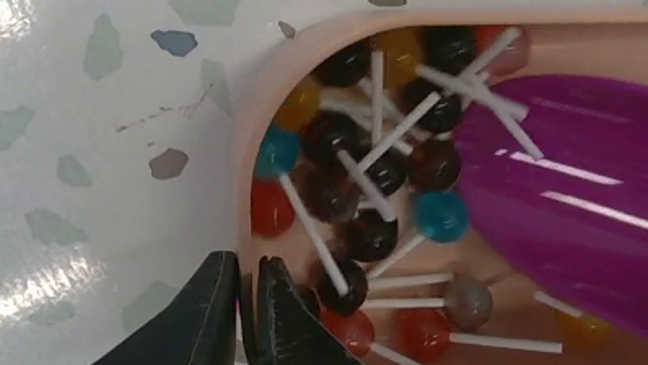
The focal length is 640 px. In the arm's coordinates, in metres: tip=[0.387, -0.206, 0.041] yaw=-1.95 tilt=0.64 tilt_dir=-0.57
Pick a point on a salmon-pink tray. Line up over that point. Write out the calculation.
Salmon-pink tray: pixel (254, 114)
Spot straight below the gripper: (237, 229)
Gap right in the picture ≈ 0.002 m
Gap up in the picture ≈ 0.034 m
Picture right, in the arm's axes = (cos(yaw), sin(yaw)) = (cos(-1.95), sin(-1.95)) = (-0.370, -0.929)
Picture up, in the arm's axes = (-sin(yaw), cos(yaw)) = (0.929, -0.370)
Move = gap right * picture right + gap up * picture up = 0.002 * (-0.370, -0.929) + 0.034 * (0.929, -0.370) = (0.031, -0.014) m
Target = tip + move = (0.387, -0.206) + (0.031, -0.014) = (0.418, -0.220) m
Length of the move = sqrt(0.031^2 + (-0.014)^2) = 0.034 m
Lined up before moving (within 0.02 m)? 0.034 >= 0.02, so no
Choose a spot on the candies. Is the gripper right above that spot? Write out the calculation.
Candies: pixel (378, 179)
Spot straight below the gripper: (237, 229)
Gap right in the picture ≈ 0.034 m
Gap up in the picture ≈ 0.018 m
Picture right, in the arm's axes = (cos(yaw), sin(yaw)) = (cos(-1.95), sin(-1.95)) = (-0.370, -0.929)
Picture up, in the arm's axes = (-sin(yaw), cos(yaw)) = (0.929, -0.370)
Move = gap right * picture right + gap up * picture up = 0.034 * (-0.370, -0.929) + 0.018 * (0.929, -0.370) = (0.004, -0.038) m
Target = tip + move = (0.387, -0.206) + (0.004, -0.038) = (0.391, -0.244) m
Length of the move = sqrt(0.004^2 + (-0.038)^2) = 0.038 m
Lined up (within 0.02 m)? 0.038 >= 0.02, so no
